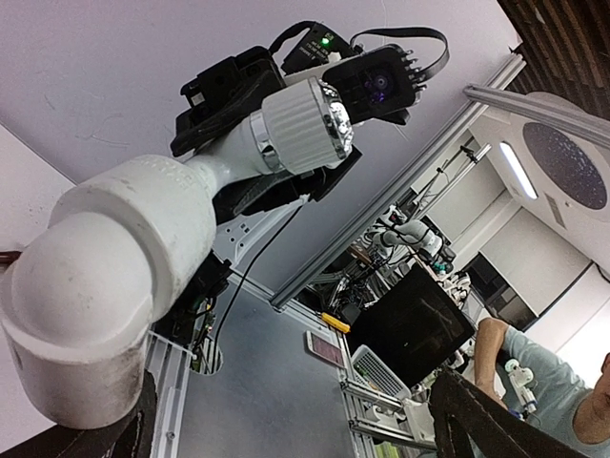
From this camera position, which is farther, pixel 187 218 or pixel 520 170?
pixel 520 170

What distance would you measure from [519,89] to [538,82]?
36.0cm

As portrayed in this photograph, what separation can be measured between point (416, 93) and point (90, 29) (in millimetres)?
682

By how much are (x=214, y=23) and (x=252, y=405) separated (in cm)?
72.3

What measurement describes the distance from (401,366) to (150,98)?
5.130ft

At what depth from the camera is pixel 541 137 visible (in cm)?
226.3

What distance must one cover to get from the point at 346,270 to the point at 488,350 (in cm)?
204.1

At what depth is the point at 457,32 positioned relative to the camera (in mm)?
562

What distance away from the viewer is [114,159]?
2.052 ft

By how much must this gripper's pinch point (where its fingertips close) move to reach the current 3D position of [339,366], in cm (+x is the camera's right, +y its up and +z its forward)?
(11.6, -33.8, 72.6)

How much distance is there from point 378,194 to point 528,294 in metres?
4.460

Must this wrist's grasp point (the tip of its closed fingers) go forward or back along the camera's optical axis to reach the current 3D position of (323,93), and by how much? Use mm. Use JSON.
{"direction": "forward", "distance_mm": 25}

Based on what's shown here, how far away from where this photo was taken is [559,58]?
5.060ft

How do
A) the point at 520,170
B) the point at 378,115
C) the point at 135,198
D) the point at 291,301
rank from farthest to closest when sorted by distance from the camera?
the point at 520,170 → the point at 291,301 → the point at 378,115 → the point at 135,198

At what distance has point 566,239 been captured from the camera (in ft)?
11.771

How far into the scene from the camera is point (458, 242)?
16.028ft

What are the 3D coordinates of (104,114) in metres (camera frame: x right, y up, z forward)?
(-0.408, 0.229, 0.579)

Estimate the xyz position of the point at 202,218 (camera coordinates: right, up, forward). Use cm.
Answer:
(-2.4, 0.1, 8.0)

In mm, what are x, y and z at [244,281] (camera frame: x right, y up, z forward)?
(-133, -149, 810)

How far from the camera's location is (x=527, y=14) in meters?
1.494

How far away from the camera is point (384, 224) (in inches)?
91.56

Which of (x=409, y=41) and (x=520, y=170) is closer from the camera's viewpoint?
(x=409, y=41)

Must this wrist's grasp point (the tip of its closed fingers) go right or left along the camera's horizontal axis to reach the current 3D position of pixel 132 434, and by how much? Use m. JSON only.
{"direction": "left", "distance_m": 0.051}

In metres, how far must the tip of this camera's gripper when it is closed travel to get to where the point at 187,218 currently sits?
0.062

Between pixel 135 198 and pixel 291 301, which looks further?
pixel 291 301

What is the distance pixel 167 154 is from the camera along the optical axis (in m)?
0.638

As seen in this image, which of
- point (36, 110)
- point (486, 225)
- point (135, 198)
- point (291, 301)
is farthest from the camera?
point (486, 225)
